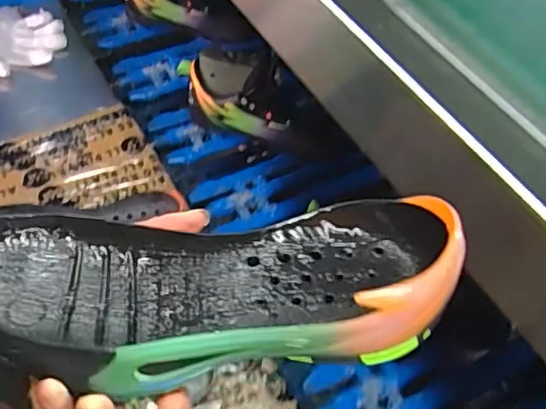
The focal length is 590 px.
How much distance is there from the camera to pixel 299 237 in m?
0.327

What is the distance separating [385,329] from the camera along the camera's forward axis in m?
0.282

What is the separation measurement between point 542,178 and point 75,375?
24.5cm

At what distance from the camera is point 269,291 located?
0.304 meters

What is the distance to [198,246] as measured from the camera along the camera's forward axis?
324 mm

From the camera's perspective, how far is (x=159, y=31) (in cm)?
95.7

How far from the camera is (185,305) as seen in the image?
0.988 feet

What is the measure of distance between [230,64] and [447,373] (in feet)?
1.525

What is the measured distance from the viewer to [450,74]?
35.8cm

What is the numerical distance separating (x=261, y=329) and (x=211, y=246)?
68 millimetres

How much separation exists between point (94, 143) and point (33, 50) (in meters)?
0.204

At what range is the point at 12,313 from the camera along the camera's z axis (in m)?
0.284

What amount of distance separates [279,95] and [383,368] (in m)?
0.355

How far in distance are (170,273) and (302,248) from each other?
7.3 centimetres

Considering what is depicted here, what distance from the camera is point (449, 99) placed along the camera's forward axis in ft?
1.125

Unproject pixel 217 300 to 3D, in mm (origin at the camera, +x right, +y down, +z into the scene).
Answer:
(-30, 49, 302)

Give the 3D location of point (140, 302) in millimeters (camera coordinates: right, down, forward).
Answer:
(-71, 51, 304)

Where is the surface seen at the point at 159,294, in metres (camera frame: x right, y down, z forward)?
(-0.062, 0.047, 0.309)
